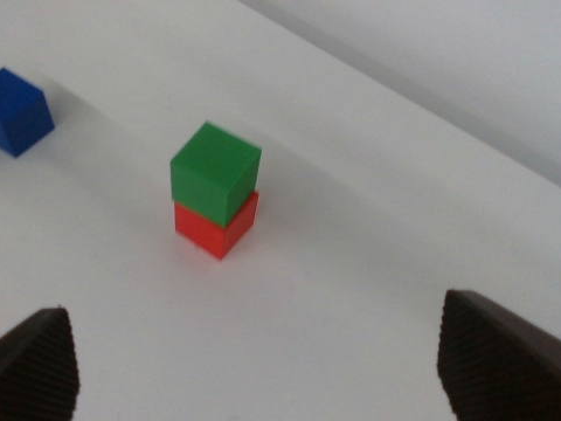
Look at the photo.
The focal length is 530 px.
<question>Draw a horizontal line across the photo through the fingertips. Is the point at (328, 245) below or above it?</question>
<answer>above</answer>
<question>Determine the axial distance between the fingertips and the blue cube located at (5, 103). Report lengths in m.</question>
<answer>0.353 m</answer>
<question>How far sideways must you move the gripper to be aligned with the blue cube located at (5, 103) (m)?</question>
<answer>0.208 m left</answer>
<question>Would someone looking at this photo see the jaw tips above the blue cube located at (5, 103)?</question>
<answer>no</answer>
